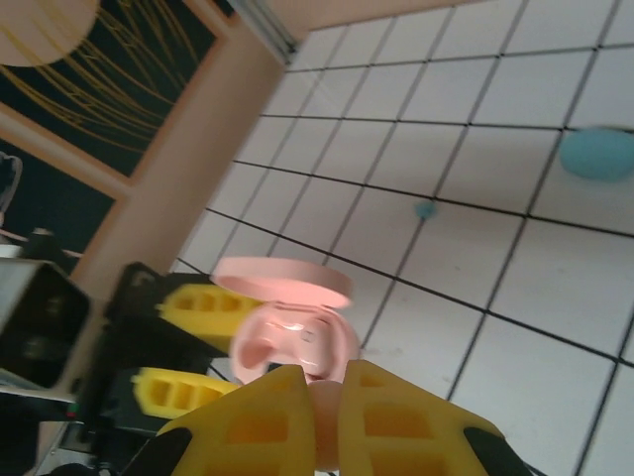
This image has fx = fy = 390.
What depth does the camera see the point at (274, 32) at?
[1] 78.2 cm
[2] 44.5 cm
-> [1] 78.2 cm
Now determine: the point at (36, 333) or the point at (378, 179), which is farther from the camera?
[1] the point at (36, 333)
[2] the point at (378, 179)
-> [2] the point at (378, 179)
how far away is the point at (622, 107) from the camera in this shot
[1] 18.5 cm
[2] 70.4 cm
[3] 36.1 cm
-> [3] 36.1 cm
